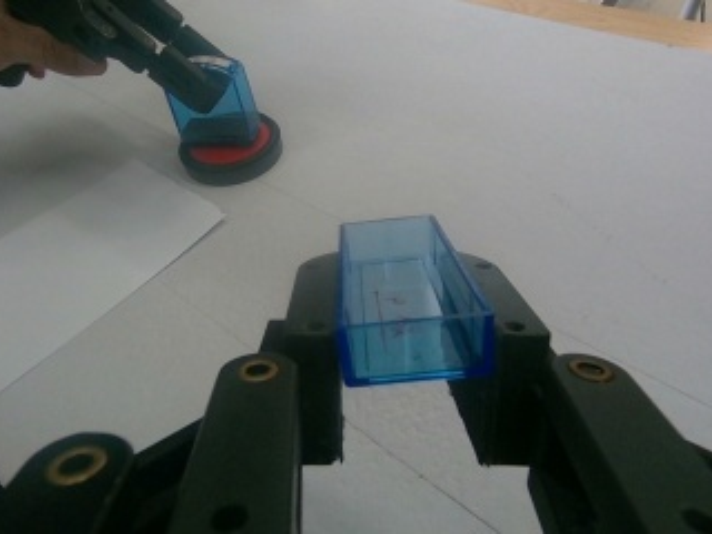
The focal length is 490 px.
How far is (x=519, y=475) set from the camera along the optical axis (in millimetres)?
184

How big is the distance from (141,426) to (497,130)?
10.84 inches

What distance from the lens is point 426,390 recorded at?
0.211m

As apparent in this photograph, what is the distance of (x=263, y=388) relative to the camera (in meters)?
0.067

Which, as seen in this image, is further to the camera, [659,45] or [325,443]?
[659,45]

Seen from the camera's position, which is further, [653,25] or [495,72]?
[653,25]

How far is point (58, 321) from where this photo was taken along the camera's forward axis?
0.820 ft

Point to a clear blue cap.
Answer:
(410, 301)

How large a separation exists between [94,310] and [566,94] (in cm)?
33.7

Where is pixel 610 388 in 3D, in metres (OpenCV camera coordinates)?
(0.036, 0.017, 0.068)

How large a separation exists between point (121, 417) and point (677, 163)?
334 millimetres

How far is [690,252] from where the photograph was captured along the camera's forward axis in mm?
246

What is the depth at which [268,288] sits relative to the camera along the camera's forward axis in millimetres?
254

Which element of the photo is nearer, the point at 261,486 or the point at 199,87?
the point at 261,486

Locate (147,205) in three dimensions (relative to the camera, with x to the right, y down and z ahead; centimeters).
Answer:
(-13.2, -3.9, 30.4)

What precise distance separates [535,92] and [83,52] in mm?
292

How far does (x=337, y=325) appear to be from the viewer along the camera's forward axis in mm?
79

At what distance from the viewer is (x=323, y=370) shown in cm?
7.8
